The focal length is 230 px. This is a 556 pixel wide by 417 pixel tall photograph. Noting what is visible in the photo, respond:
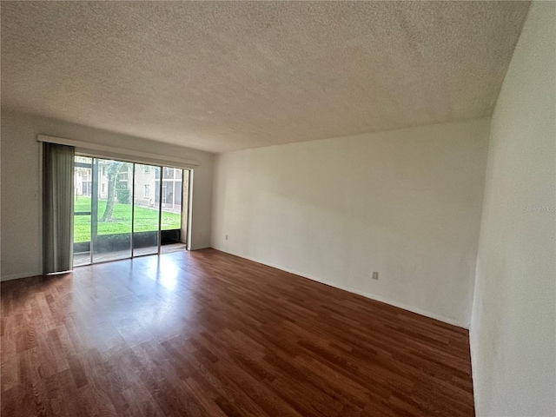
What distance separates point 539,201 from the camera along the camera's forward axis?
83cm

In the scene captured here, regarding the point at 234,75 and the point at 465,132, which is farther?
the point at 465,132

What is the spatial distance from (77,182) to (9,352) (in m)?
3.00

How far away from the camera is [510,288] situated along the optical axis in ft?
3.48

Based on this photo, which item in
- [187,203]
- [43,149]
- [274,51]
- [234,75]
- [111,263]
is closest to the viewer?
[274,51]

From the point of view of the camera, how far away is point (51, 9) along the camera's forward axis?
1.41 metres

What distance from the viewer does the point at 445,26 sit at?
139 centimetres

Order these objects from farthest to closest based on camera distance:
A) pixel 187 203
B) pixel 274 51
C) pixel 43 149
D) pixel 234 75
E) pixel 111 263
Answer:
pixel 187 203, pixel 111 263, pixel 43 149, pixel 234 75, pixel 274 51

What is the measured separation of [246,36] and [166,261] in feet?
15.2

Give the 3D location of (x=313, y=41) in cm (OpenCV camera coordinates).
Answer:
(24, -112, 158)

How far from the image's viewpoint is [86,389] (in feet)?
5.60

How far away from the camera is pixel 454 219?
9.55ft

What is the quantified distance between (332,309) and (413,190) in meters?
1.96

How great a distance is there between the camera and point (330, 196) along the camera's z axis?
4.07 metres

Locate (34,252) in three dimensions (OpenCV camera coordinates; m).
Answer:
(-3.91, 0.70, 3.77)

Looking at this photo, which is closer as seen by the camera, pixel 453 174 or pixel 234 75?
pixel 234 75

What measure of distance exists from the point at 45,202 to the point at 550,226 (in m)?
5.53

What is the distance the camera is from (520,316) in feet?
2.86

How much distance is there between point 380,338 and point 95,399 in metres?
2.54

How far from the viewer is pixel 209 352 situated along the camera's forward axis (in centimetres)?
217

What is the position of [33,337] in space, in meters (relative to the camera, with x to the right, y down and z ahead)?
(-2.35, 1.24, 2.25)

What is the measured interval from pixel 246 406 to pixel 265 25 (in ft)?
8.29

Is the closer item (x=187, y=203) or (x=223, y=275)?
(x=223, y=275)
